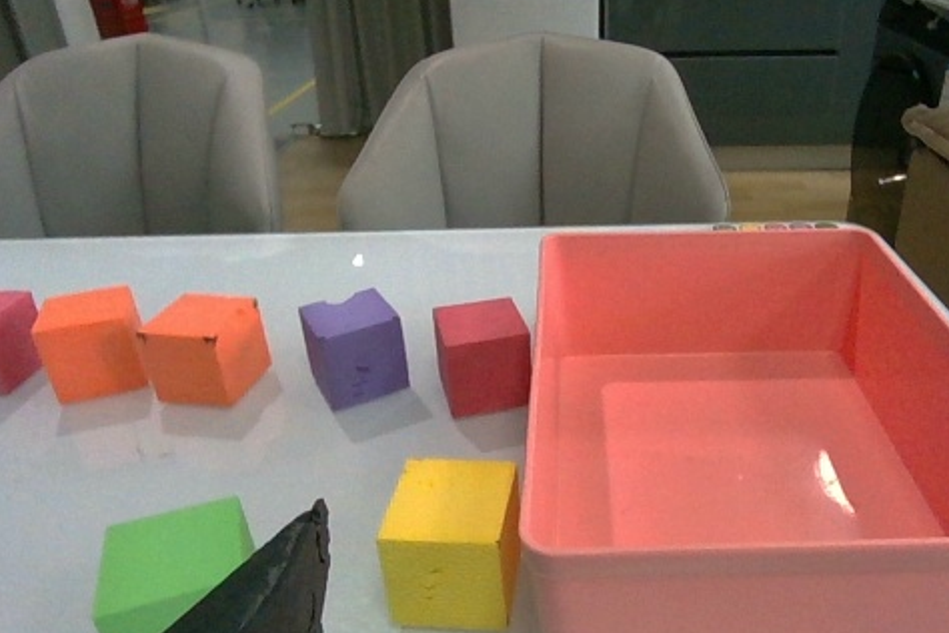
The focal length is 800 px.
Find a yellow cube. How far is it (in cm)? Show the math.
Position in the image: (447, 533)
Endpoints: (446, 628), (451, 462)
Size in the image = √((451 - 446)² + (628 - 462)²) = 166 px
Real size ≈ 8.4 cm
Distance = focal length × real size / size in the image = 800 × 8.4 / 166 = 40.5 cm
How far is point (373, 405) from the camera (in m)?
0.59
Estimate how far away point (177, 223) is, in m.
1.08
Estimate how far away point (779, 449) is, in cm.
53.4
